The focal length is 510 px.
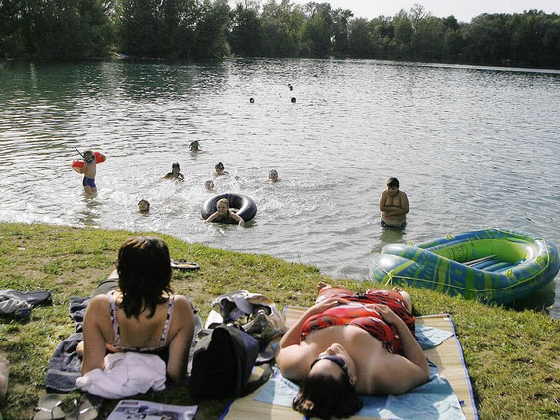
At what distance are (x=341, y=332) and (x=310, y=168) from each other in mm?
11994

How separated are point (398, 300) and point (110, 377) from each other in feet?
8.77

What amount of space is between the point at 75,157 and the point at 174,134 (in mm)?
5164

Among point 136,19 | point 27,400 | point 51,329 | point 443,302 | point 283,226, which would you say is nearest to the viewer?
point 27,400

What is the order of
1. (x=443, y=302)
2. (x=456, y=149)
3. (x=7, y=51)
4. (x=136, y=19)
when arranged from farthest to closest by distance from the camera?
(x=136, y=19) → (x=7, y=51) → (x=456, y=149) → (x=443, y=302)

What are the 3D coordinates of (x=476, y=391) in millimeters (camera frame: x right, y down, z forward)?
(1571, 1450, 4092)

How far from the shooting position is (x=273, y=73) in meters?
55.2

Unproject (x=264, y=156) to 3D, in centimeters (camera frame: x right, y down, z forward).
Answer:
(-53, -180, 1724)

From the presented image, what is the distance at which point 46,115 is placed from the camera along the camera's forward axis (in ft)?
75.8

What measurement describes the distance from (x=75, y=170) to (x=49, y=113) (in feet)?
38.8

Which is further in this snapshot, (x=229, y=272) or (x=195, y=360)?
(x=229, y=272)

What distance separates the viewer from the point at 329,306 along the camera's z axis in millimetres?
4293

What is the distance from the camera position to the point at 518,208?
40.5 ft

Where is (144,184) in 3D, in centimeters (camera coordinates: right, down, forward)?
(-356, -66, 1351)

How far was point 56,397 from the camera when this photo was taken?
3.70m

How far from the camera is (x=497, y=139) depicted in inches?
836

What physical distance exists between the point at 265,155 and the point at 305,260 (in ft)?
29.5

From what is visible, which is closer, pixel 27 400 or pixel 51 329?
pixel 27 400

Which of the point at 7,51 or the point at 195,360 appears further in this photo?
the point at 7,51

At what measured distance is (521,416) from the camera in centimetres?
373

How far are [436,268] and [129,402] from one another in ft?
15.4

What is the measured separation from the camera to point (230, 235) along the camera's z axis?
33.3 ft

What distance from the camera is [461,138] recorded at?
831 inches
